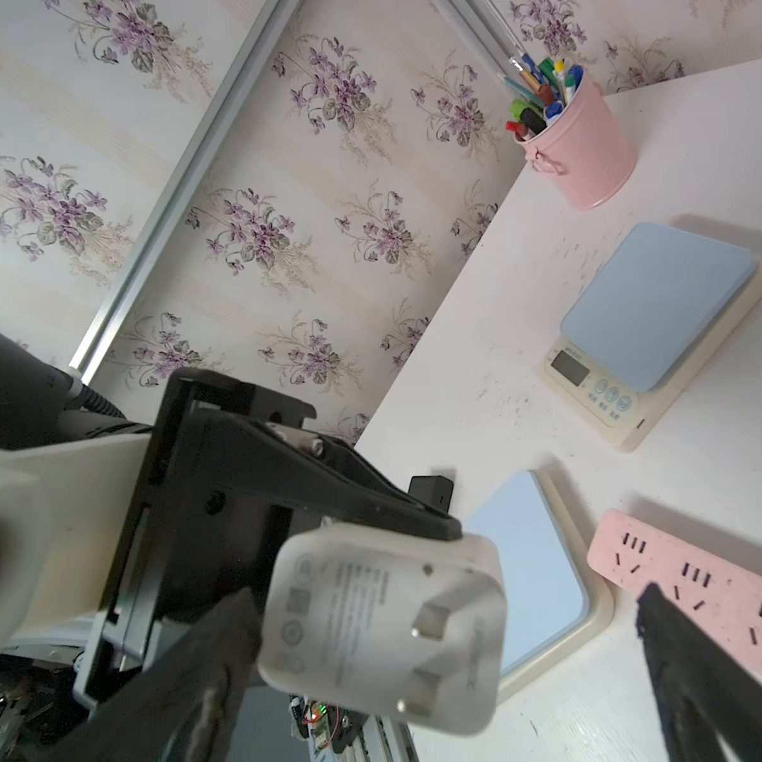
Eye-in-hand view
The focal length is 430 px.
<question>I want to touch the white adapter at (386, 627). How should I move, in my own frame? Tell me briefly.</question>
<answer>1.3 cm to the left, 0.4 cm down and 0.2 cm forward from the fingertips.</answer>
